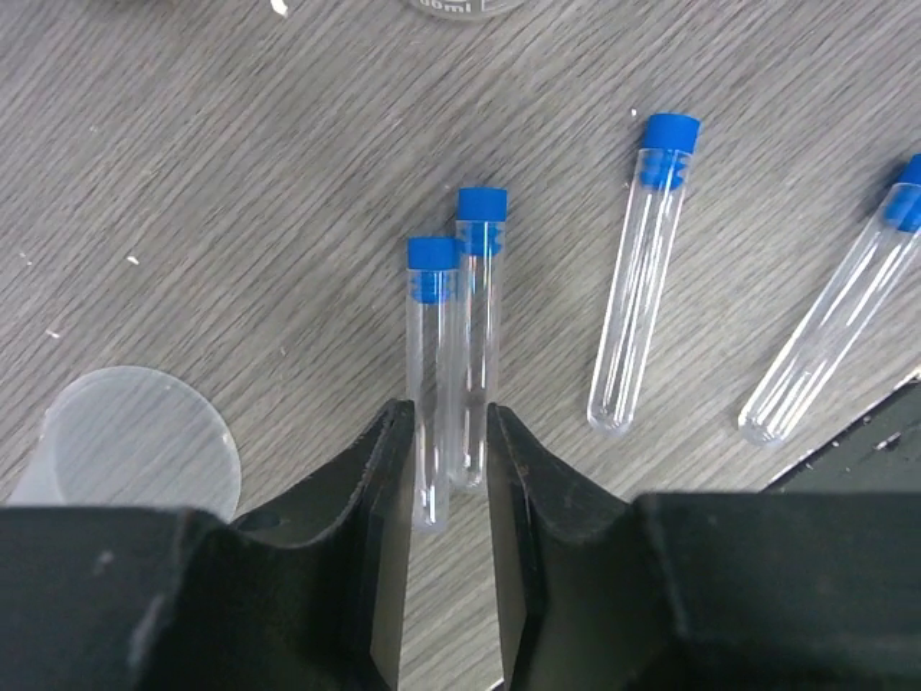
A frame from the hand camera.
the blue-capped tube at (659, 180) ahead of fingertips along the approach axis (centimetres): 4
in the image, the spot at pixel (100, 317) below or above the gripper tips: above
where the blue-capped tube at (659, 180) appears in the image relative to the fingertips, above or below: above
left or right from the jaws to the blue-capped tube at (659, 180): right
